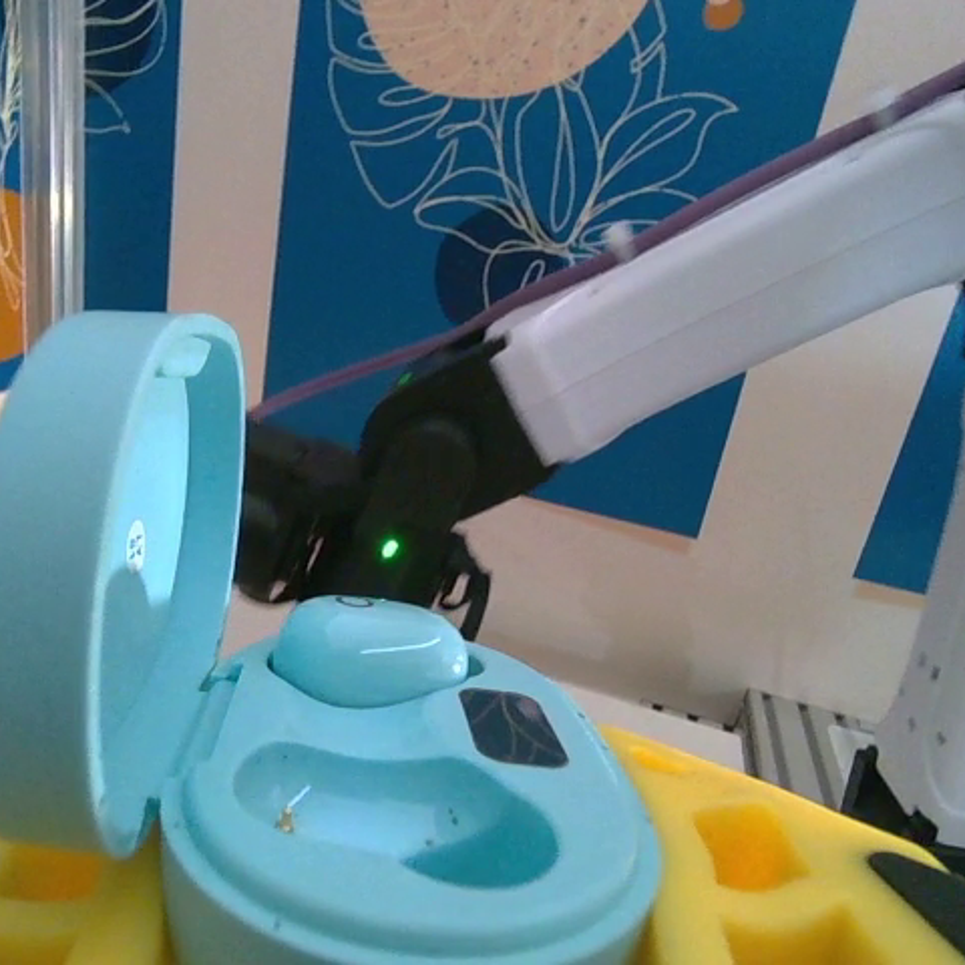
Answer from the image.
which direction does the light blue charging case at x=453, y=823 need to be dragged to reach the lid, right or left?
left

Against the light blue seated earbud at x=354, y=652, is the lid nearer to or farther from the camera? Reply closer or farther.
closer

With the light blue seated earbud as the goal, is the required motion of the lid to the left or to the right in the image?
right

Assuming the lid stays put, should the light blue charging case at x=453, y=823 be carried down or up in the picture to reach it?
up

